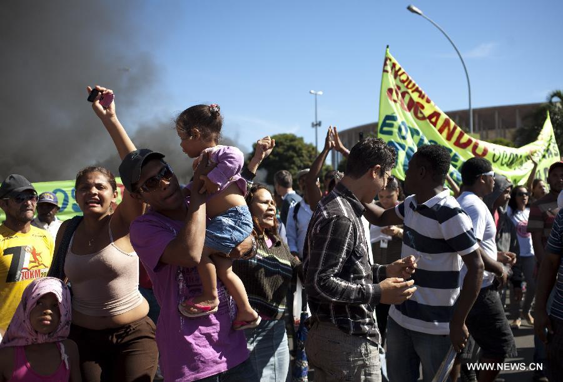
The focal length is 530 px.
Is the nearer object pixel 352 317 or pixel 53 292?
pixel 352 317

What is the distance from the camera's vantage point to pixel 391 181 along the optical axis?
6.07 meters

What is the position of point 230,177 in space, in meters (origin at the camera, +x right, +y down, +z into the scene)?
(-0.23, -0.06, 2.40)

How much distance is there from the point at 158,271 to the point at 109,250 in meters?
0.92

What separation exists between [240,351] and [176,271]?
1.65ft

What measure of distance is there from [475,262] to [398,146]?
461cm

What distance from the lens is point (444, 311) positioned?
3.42 meters

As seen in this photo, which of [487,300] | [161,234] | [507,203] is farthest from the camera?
[507,203]

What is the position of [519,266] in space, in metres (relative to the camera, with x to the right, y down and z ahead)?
(3.50, 1.11, 7.73)

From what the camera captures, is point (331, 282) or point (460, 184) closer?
point (331, 282)

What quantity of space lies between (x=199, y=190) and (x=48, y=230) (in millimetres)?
4877

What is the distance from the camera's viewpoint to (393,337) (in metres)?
3.66

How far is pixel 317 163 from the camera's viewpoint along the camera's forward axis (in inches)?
180

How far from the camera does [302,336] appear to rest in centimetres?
466

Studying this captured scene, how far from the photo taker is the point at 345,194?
8.86 ft

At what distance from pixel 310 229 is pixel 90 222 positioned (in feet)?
4.89

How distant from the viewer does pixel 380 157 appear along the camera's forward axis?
8.87 feet

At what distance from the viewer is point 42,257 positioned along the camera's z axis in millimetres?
4402

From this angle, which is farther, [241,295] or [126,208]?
[126,208]

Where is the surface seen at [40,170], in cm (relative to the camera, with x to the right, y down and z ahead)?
(-911, -78, 1984)

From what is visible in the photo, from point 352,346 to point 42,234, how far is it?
3.17m

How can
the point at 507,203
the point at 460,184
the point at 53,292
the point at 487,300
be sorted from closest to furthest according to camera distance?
the point at 53,292 → the point at 487,300 → the point at 507,203 → the point at 460,184

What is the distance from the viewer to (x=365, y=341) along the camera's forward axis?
259 cm
